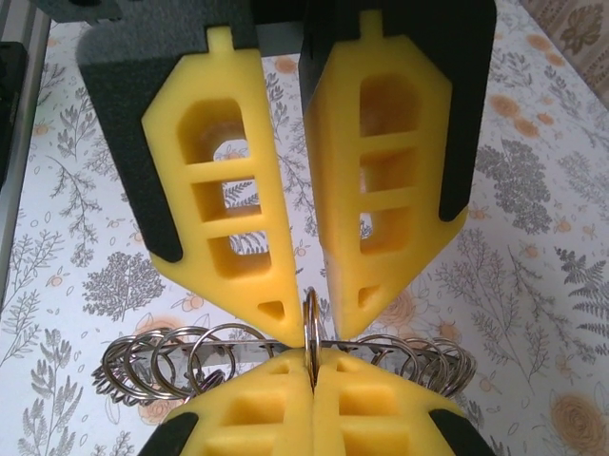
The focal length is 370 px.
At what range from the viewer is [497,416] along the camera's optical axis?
0.291 m

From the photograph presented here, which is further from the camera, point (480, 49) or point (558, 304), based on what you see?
point (558, 304)

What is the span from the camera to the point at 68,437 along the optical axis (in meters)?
0.250

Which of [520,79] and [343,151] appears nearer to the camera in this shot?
[343,151]

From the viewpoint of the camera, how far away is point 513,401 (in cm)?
29.8

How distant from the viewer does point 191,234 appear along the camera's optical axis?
0.237 feet

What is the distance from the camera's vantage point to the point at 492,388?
301mm

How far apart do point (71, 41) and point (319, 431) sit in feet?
1.772

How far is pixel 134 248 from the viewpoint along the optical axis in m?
0.322

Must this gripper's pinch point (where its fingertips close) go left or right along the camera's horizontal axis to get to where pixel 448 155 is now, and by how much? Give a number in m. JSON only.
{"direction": "right", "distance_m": 0.026}

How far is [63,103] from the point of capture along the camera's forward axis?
0.391 meters

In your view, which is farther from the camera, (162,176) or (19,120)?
(19,120)

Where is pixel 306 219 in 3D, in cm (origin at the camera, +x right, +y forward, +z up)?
(0.0, 35.8, 0.7)

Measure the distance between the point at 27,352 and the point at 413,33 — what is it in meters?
0.332

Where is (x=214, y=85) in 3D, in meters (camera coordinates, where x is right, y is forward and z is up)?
(-0.015, 0.061, 0.024)

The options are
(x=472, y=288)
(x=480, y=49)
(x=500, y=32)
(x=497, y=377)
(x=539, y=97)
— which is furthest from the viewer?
(x=500, y=32)

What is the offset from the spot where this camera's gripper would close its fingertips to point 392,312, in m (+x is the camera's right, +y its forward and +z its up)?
(0.073, 0.229, -0.038)

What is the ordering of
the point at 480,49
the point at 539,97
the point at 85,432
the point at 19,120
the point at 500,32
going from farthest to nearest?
the point at 500,32 → the point at 539,97 → the point at 19,120 → the point at 85,432 → the point at 480,49

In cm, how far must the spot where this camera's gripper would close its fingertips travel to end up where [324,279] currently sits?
23.8

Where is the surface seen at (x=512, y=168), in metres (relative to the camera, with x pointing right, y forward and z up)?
(0.237, 0.426, 0.068)

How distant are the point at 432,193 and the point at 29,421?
1.022 feet

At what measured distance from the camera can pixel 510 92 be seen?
1.629 ft

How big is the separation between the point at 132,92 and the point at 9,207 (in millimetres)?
356

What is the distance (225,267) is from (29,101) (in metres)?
0.436

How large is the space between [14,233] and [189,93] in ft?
1.128

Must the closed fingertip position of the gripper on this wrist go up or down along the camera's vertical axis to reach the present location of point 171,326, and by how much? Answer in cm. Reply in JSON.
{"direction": "down", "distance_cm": 4.3}

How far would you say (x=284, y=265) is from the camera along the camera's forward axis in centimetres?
7.7
